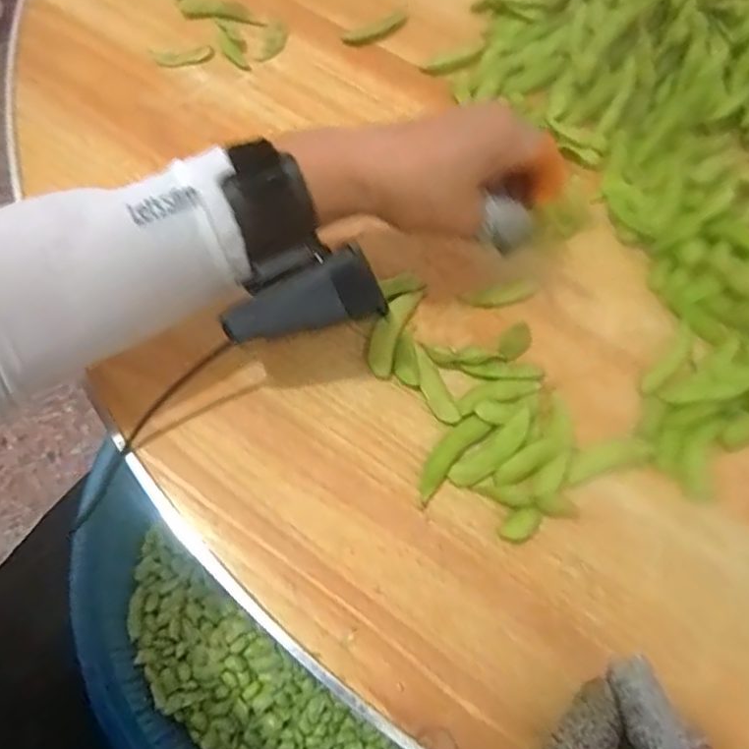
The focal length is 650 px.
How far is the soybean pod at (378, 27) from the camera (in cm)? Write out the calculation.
Endpoints: (343, 43), (407, 19)
Physical span ≈ 4.9 cm
Span in pixels = √((407 − 343)² + (43 − 19)²) = 68 px
Distance from the camera = focal length × physical span ÷ span in pixels = 650 × 4.9 ÷ 68 = 46.8 cm
